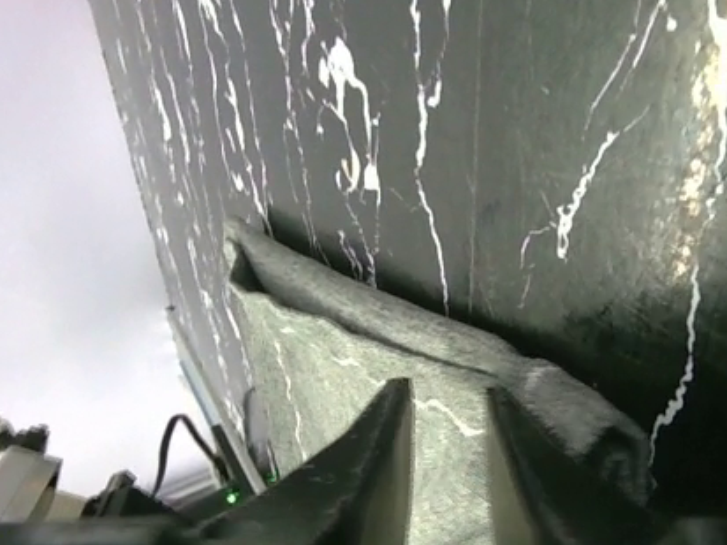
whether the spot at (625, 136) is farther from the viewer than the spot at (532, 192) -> No.
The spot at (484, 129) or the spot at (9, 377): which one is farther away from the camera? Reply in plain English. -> Looking at the spot at (484, 129) and the spot at (9, 377), the one further back is the spot at (9, 377).
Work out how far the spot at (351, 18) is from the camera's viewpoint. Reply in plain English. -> From the lens, the spot at (351, 18) is about 17.2 centimeters away.
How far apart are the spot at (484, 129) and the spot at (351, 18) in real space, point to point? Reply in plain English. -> As the crow flies, the spot at (484, 129) to the spot at (351, 18) is 5.9 centimeters.
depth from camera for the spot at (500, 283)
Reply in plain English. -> From where the picture was taken, the spot at (500, 283) is about 14.2 centimeters away.
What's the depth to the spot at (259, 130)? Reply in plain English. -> Judging by eye, the spot at (259, 130) is 27.4 centimeters from the camera.
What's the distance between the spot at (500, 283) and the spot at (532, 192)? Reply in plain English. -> distance from the spot at (500, 283) to the spot at (532, 192) is roughly 2.5 centimeters
